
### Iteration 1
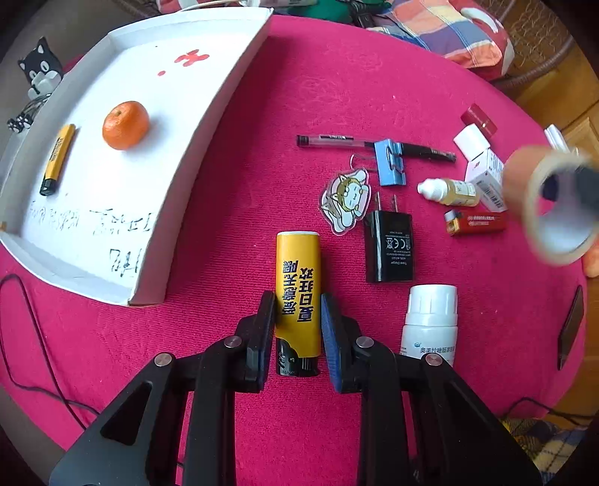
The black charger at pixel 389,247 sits 12.4 cm from the camera.
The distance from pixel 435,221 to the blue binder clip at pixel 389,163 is 5.7 cm.

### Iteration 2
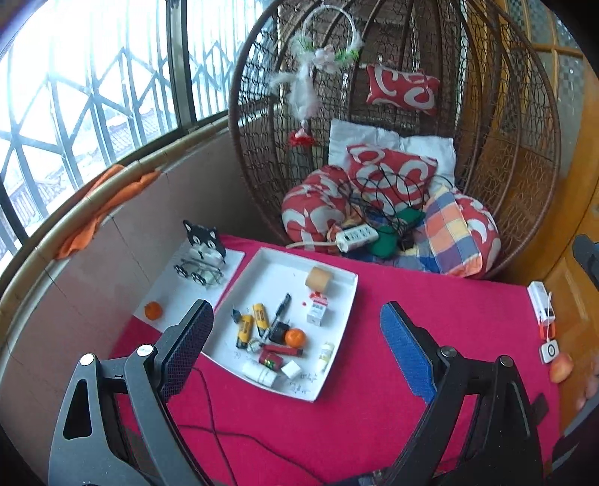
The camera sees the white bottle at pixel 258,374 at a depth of 36.0 cm.
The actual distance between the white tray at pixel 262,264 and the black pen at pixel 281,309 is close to 14.6 cm.
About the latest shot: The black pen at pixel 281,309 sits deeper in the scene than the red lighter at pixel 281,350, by 7.5 cm.
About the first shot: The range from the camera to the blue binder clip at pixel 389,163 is 14.3 cm.
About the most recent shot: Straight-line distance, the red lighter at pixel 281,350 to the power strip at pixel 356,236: 37.4 cm.
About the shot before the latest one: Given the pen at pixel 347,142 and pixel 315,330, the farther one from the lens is the pen at pixel 347,142.
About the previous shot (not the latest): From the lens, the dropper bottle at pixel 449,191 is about 13.9 cm away.
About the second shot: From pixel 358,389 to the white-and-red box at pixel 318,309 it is 18.6 cm.
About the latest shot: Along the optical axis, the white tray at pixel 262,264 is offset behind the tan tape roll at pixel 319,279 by 8.5 cm.
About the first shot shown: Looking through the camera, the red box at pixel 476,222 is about 14.3 cm away.
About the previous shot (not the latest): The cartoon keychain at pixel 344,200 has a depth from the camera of 13.3 cm.
